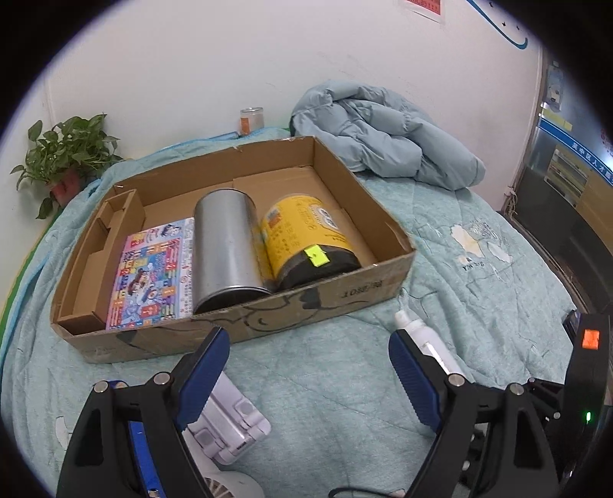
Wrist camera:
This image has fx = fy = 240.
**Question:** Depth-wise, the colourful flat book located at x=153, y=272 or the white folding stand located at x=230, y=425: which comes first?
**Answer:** the white folding stand

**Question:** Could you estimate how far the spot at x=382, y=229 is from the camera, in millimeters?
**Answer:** 271 millimeters

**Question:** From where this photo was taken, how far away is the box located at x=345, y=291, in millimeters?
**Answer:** 217 millimeters

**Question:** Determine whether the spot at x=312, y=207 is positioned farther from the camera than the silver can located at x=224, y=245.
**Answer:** yes

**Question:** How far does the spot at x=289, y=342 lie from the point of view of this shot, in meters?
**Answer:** 0.232 meters

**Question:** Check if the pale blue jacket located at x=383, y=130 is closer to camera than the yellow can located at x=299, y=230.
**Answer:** no

